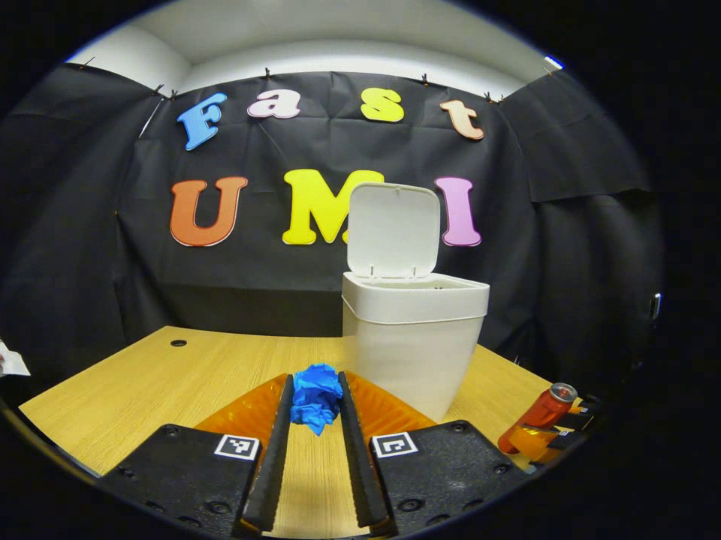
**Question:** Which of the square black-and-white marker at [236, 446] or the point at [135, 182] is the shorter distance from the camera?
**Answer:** The square black-and-white marker at [236, 446].

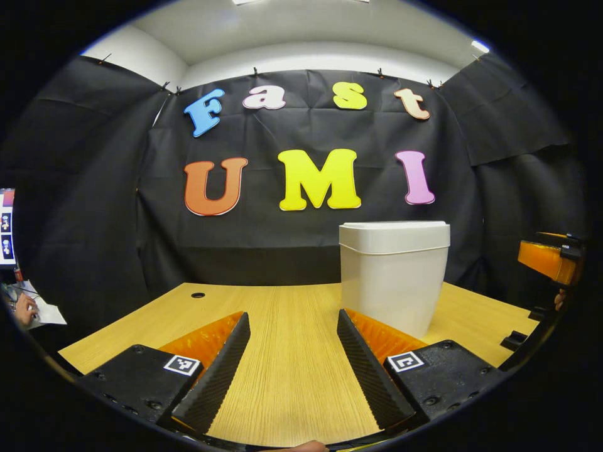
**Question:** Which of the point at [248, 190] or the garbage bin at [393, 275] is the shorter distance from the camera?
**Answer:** The garbage bin at [393, 275].

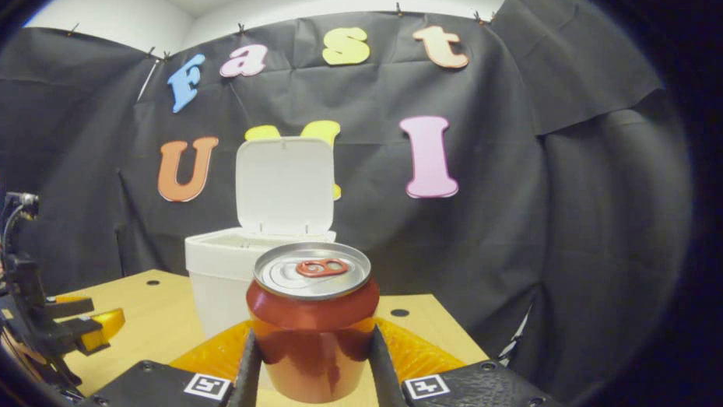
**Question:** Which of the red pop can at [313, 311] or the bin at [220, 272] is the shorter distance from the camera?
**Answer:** The red pop can.

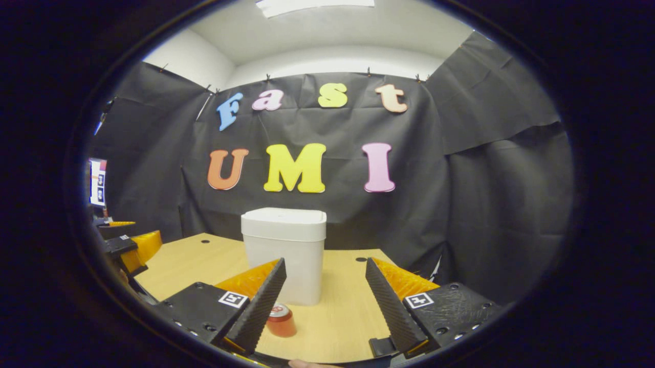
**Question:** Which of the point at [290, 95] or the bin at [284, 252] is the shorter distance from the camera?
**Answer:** The bin at [284, 252].

